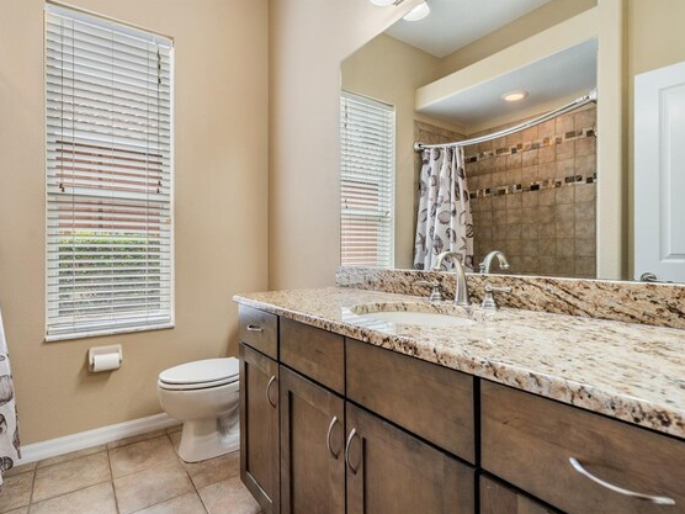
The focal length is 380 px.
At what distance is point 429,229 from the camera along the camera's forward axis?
5.25ft

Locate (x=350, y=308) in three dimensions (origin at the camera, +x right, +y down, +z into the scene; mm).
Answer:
(26, 178, 1294)

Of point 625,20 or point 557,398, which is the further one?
point 625,20

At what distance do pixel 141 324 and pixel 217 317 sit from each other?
45cm

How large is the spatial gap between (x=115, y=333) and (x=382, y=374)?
1.84m

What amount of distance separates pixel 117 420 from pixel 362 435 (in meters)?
1.83

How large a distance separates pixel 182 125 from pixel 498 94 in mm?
1811

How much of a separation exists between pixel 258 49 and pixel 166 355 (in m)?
2.11

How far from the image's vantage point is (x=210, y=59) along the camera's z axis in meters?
2.40

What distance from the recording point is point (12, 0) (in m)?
1.84

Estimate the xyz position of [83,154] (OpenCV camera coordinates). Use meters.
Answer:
(-1.42, -0.56, 2.04)

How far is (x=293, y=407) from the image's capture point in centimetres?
122

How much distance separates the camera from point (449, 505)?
0.73 metres

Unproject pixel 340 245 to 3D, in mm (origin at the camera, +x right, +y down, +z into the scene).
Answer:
(-11, -59, 2038)

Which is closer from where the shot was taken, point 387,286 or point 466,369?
point 466,369

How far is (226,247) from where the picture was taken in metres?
2.48

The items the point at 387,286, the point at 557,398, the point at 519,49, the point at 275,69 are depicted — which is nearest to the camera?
the point at 557,398

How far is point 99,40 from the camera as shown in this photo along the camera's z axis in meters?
2.08

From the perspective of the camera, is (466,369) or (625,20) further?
(625,20)

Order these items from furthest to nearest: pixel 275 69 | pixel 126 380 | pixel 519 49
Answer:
1. pixel 275 69
2. pixel 126 380
3. pixel 519 49

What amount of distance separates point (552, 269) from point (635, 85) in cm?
54

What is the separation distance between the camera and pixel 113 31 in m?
2.12

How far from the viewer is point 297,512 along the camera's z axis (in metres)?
1.21
